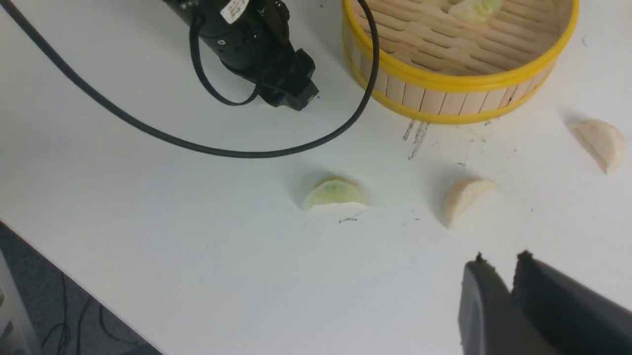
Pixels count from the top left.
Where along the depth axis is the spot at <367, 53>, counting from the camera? The spot at <367, 53> sits about 16.4 in away.
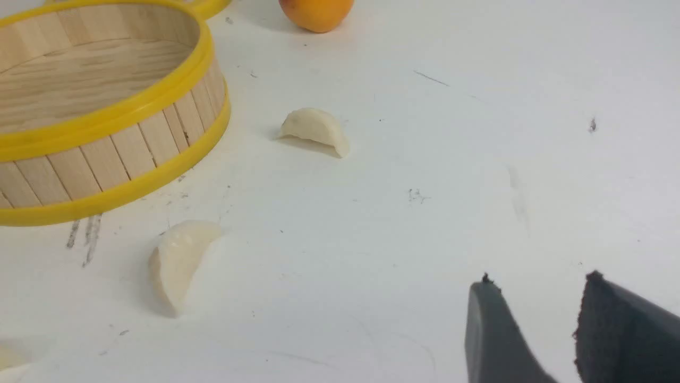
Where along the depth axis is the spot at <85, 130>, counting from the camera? The spot at <85, 130> sits about 11.4 in away.
